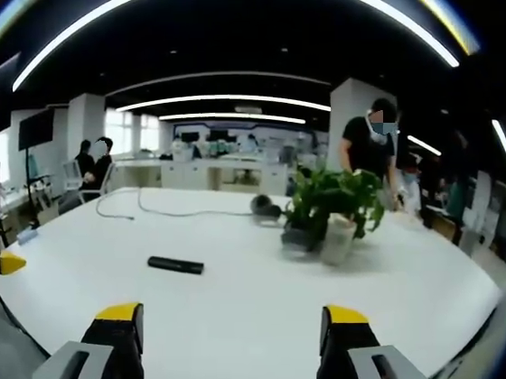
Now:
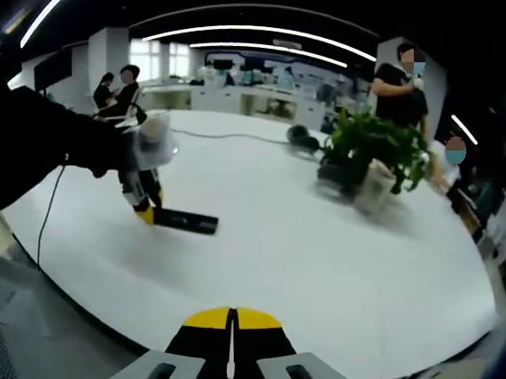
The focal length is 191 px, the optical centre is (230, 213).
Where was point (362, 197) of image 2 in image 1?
[326, 251]
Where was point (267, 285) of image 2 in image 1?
[242, 347]
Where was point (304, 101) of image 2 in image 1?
[267, 166]
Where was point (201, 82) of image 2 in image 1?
[171, 156]
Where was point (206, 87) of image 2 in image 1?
[175, 162]
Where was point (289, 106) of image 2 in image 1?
[254, 172]
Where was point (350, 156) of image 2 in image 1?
[310, 215]
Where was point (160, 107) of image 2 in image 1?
[132, 184]
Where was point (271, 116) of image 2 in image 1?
[238, 186]
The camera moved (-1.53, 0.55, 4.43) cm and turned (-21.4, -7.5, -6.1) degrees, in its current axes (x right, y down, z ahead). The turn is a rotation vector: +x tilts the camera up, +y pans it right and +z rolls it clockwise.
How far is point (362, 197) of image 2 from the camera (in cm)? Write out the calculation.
Match in image 1: (326, 251)
Lens distortion: too large to triangulate
Estimated depth ≈ 42.1 cm
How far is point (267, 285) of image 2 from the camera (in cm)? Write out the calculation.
Match in image 1: (242, 347)
Lens distortion: too large to triangulate
Estimated depth ≈ 27.6 cm
